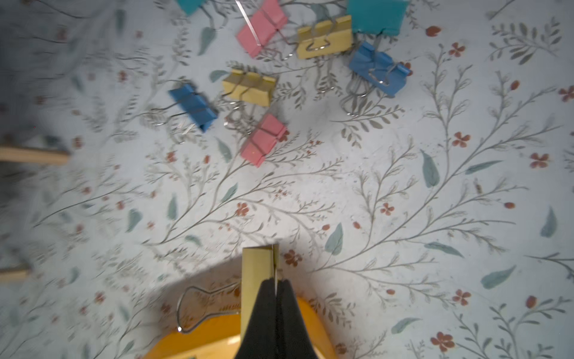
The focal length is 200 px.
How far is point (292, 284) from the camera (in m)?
0.23
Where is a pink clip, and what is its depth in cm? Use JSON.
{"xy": [266, 29], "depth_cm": 20.4}
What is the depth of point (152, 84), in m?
0.24
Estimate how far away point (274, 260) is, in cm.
10.8
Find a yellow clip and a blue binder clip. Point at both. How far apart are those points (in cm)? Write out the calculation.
Yellow clip: at (335, 42), depth ≈ 18.5 cm
Blue binder clip: at (377, 16), depth ≈ 18.3 cm
Gap across the image ≈ 4.3 cm
Depth gap = 18.5 - 18.3 = 0.2 cm
Distance = √(gap across the image² + depth gap²) = √(4.3² + 0.2²) = 4.3 cm
